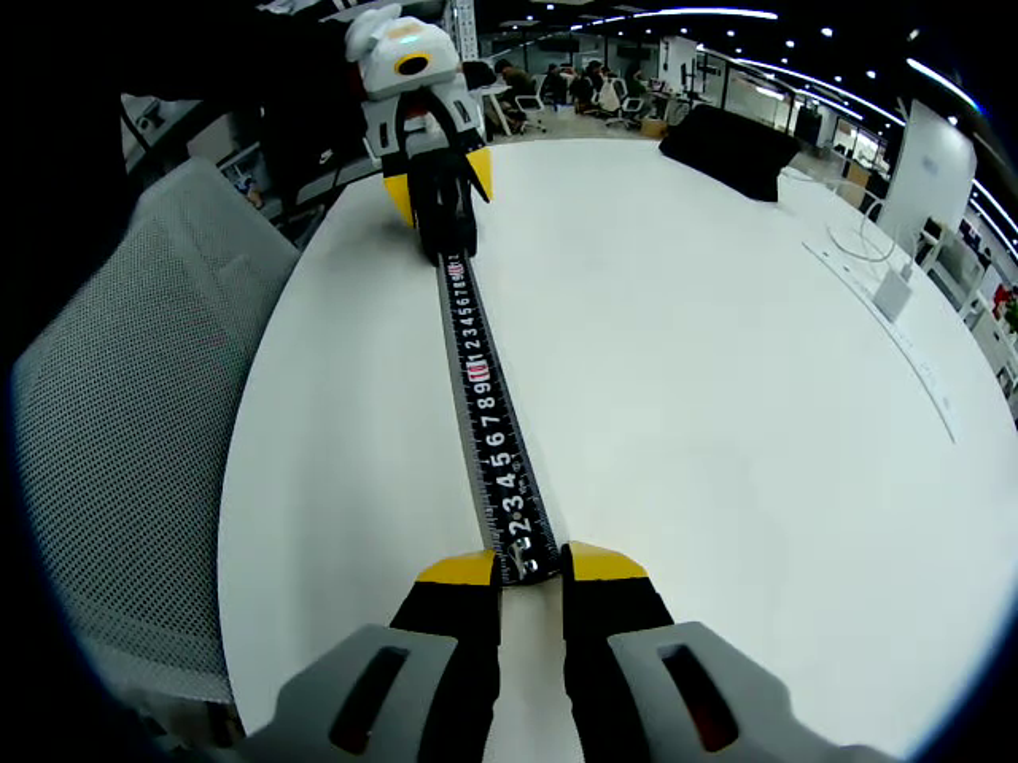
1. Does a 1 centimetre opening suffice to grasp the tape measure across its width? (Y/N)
N.
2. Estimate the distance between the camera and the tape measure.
About 13.6 centimetres.
